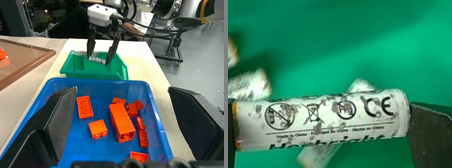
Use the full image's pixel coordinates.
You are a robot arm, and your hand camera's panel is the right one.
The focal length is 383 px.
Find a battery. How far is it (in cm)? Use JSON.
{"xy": [323, 123], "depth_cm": 10.6}
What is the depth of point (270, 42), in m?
0.16
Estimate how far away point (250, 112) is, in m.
0.11
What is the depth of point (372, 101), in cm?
10.8
